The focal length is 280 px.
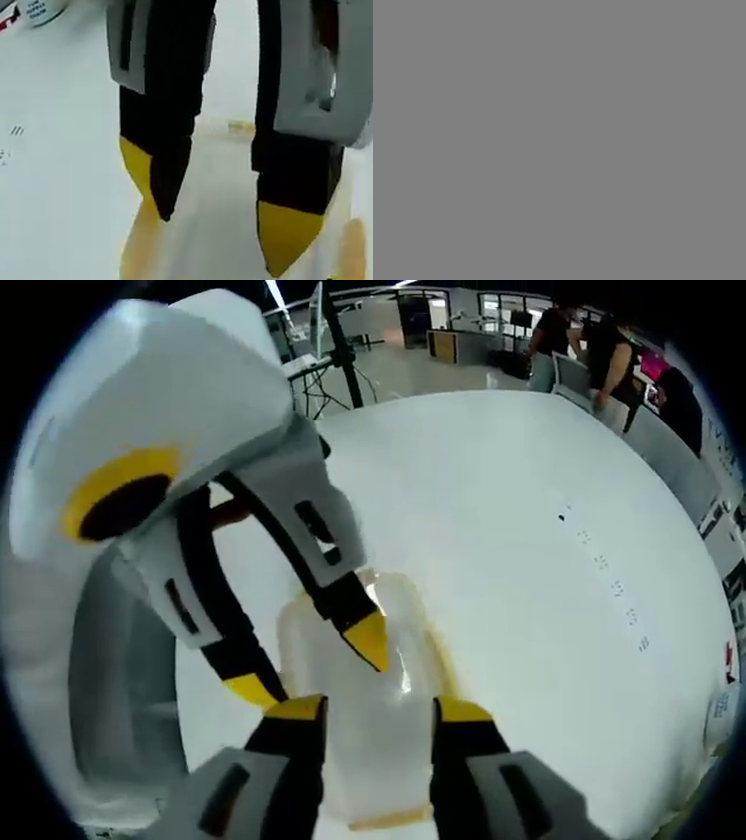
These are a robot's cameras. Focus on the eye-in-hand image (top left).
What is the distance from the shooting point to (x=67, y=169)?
0.918 ft

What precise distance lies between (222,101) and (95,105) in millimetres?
154

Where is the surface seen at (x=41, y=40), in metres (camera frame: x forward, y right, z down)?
(0.478, -0.299, -0.190)

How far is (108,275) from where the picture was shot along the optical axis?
209 millimetres

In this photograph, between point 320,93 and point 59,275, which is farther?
point 59,275

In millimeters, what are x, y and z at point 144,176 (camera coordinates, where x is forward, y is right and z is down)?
(120, -19, 16)

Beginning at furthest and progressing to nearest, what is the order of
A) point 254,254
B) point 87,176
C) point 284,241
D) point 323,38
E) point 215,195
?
point 87,176 → point 215,195 → point 254,254 → point 284,241 → point 323,38

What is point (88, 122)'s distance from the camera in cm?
31.3

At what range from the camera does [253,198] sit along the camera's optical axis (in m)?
0.227

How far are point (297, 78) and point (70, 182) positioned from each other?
26.1cm

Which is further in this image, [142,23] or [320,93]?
[142,23]

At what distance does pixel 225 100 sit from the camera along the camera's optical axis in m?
0.298

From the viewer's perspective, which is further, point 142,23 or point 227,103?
point 227,103

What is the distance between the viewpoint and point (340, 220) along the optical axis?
0.198 metres

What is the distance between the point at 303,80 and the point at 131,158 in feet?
0.270

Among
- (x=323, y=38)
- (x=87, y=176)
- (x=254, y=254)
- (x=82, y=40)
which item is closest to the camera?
(x=323, y=38)

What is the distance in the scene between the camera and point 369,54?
0.048 metres

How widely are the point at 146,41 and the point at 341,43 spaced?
0.203ft

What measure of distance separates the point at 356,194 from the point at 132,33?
0.718 feet

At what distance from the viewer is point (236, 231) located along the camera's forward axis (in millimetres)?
212

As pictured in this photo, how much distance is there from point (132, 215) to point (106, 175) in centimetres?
5.1

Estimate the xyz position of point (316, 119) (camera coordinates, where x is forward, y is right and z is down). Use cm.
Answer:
(6.1, 3.0, -0.5)

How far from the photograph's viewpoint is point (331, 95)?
0.206 ft
